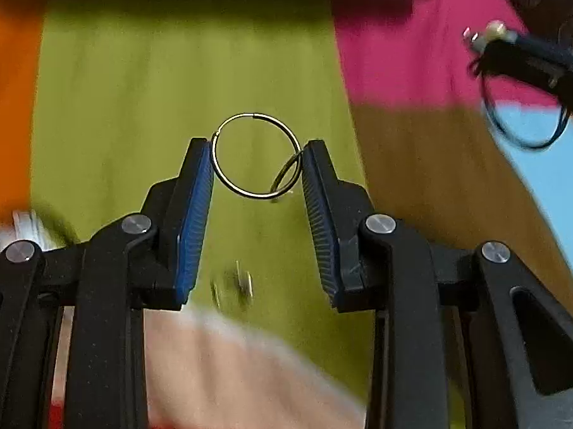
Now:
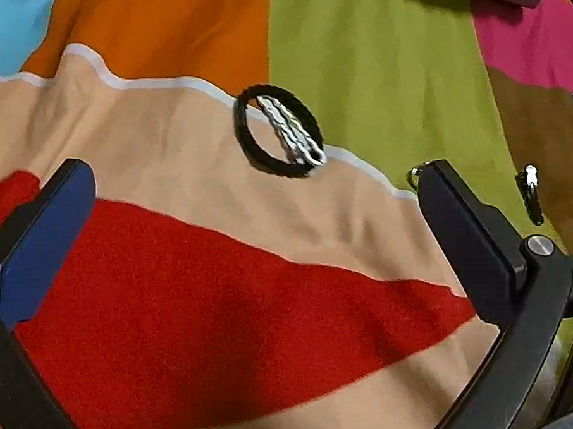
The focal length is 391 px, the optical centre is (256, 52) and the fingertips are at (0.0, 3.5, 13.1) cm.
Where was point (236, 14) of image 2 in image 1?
out of view
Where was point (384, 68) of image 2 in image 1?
[192, 139]
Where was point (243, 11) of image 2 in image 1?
[7, 95]
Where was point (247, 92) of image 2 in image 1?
out of view
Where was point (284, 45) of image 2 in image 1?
[53, 134]
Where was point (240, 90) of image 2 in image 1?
out of view
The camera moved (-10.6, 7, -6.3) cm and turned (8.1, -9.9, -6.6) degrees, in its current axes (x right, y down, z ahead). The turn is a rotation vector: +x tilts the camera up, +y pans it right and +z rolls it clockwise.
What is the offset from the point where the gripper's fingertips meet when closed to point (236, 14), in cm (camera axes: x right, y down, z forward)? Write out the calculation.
Same point in image 1: out of view, so can't triangulate
Estimated depth ≈ 27.4 cm
Right of the camera = (x - centre x) * depth / focal length = (236 - 256) * 27.4 / 391 = -1.4 cm
Down from the camera = (y - centre y) * depth / focal length = (14 - 52) * 27.4 / 391 = -2.7 cm
Offset = (right, down, depth) - fingertips = (-1.4, -2.7, 27.4) - (0.0, 3.5, 13.1) = (-1.4, -6.2, 14.3) cm
Between the fingers? no
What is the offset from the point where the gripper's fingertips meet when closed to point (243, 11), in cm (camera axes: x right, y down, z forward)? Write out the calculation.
Same point in image 1: (7, 95)
Lens distortion: too large to triangulate
Estimated depth ≈ 27.9 cm
Right of the camera = (x - centre x) * depth / focal length = (243 - 256) * 27.9 / 391 = -0.9 cm
Down from the camera = (y - centre y) * depth / focal length = (11 - 52) * 27.9 / 391 = -2.9 cm
Offset = (right, down, depth) - fingertips = (-0.9, -2.9, 27.9) - (0.0, 3.5, 13.1) = (-0.9, -6.4, 14.8) cm
Between the fingers? no
